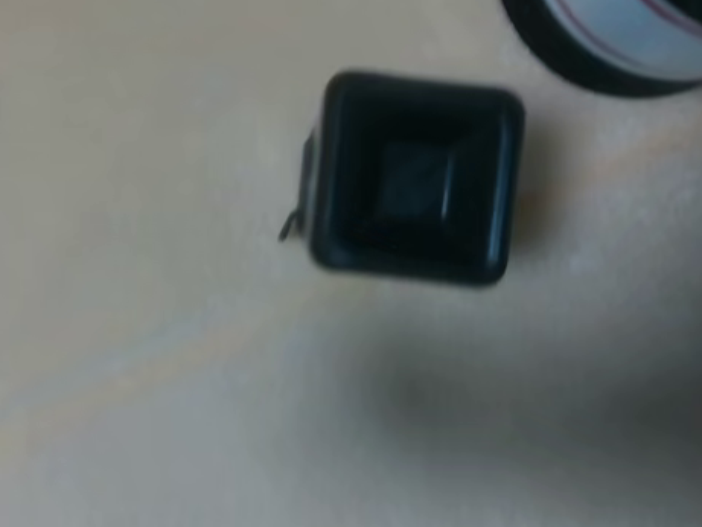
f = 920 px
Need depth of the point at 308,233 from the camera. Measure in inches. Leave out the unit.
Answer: 7.7
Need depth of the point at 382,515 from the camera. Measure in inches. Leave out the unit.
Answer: 10.6
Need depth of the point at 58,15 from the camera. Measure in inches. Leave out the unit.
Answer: 10.1
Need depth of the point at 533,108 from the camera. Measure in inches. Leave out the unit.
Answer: 10.5
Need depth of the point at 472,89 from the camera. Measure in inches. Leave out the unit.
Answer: 7.5
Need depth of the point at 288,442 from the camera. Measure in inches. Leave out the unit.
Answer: 10.5
